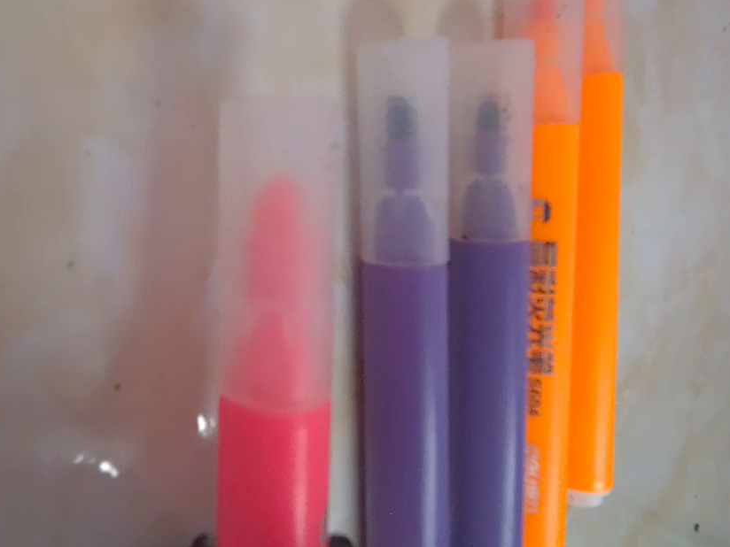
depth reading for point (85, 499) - 82 millimeters
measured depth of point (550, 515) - 146 millimeters
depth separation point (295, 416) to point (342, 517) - 46 millimeters
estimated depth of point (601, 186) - 143 millimeters
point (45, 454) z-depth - 77 millimeters
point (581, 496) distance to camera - 162 millimeters
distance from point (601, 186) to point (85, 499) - 121 millimeters
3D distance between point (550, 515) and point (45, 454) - 112 millimeters
